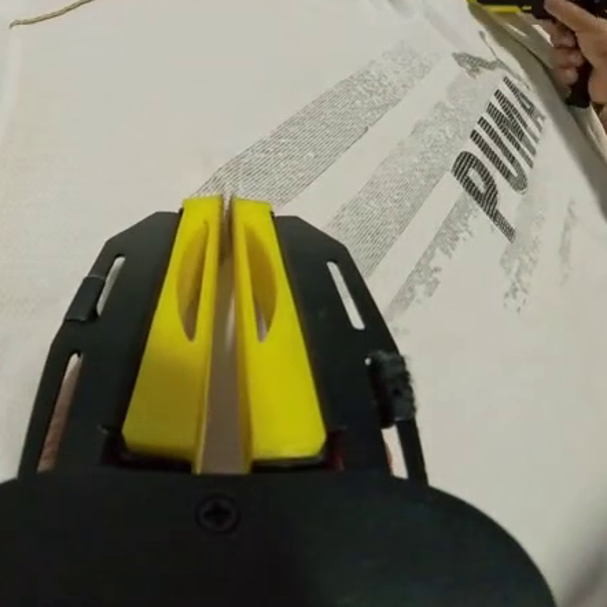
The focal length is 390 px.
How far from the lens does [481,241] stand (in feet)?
0.883

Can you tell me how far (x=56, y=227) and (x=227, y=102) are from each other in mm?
120

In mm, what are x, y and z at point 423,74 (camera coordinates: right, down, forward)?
(114, -190, 293)

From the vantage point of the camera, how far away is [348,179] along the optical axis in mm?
224

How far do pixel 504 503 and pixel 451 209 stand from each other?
0.202m

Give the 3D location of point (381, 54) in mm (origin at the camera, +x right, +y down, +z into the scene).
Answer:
(73, -199, 275)

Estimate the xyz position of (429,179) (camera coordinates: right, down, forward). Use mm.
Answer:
(91, -83, 259)

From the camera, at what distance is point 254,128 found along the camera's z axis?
0.202 meters

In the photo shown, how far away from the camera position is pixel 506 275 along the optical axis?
0.897ft

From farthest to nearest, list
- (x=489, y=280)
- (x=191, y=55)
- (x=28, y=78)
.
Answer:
(x=489, y=280)
(x=191, y=55)
(x=28, y=78)

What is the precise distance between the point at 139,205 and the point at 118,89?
0.071 metres

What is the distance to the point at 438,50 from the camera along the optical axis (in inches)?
12.55

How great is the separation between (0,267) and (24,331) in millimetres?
29

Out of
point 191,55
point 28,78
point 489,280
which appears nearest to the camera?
point 28,78

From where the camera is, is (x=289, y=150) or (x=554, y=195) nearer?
(x=289, y=150)

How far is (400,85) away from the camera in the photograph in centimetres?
27.3

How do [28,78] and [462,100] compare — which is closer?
[28,78]

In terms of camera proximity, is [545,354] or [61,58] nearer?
[61,58]

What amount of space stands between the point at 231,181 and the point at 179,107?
0.172 feet

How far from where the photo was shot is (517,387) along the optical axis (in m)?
0.254

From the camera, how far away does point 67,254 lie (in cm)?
14.2

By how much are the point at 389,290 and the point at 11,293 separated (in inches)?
7.44

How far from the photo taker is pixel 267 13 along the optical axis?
230 millimetres
